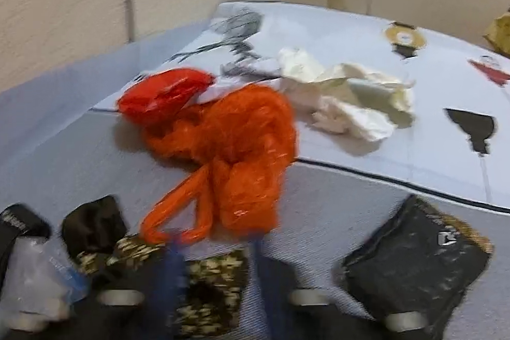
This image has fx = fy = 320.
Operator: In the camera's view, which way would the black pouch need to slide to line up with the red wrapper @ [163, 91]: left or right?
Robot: Left
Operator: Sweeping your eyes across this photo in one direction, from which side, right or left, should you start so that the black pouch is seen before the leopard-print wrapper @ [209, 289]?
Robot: Right
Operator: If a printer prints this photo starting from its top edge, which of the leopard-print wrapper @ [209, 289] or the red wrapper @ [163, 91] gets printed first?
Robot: The red wrapper
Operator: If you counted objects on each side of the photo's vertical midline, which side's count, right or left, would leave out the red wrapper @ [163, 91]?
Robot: Right
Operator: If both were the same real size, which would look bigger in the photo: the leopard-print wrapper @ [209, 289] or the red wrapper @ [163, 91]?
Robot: The leopard-print wrapper
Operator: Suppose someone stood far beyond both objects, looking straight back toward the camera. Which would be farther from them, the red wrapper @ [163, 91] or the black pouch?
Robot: The black pouch
